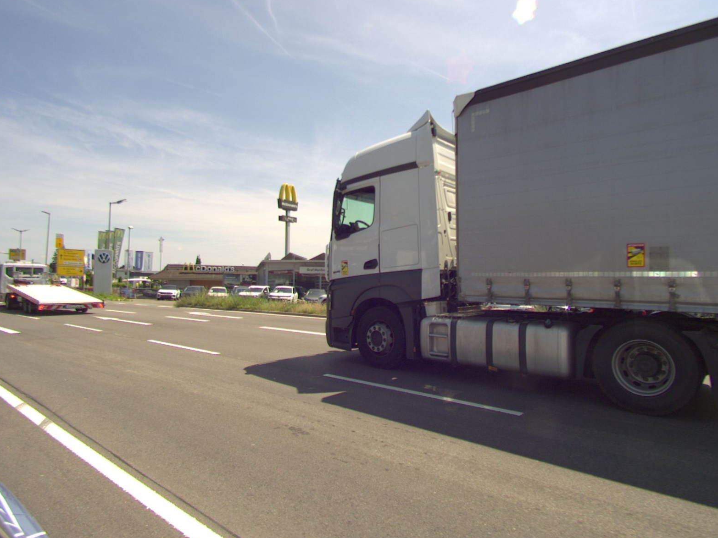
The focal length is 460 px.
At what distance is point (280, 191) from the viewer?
182ft

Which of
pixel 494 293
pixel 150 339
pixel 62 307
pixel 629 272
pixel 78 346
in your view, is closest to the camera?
pixel 629 272

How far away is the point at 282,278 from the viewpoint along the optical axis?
43081 millimetres

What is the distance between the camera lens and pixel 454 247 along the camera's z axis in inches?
252

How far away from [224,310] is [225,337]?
10761mm

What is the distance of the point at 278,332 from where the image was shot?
12.5m

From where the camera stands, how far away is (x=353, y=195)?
24.8ft

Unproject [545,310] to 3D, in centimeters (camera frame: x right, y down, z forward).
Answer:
(293, 63, 716)

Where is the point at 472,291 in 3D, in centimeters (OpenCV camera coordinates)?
(154, 29, 616)

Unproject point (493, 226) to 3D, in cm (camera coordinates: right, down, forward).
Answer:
(178, -55, 604)

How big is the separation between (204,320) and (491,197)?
12650 mm

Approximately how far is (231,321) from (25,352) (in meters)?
7.66

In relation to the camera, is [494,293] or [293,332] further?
[293,332]

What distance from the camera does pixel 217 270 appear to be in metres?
57.9

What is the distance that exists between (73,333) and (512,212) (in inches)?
445

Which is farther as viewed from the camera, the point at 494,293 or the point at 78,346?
the point at 78,346

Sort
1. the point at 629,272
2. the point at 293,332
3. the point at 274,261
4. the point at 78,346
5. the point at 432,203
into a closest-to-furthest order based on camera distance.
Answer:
the point at 629,272 → the point at 432,203 → the point at 78,346 → the point at 293,332 → the point at 274,261

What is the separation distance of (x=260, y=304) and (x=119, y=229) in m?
53.0

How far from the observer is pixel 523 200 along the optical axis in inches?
318

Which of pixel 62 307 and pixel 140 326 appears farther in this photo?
pixel 62 307

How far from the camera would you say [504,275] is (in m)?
6.82

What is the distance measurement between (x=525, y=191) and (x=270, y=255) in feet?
117

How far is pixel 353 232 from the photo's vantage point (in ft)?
25.3
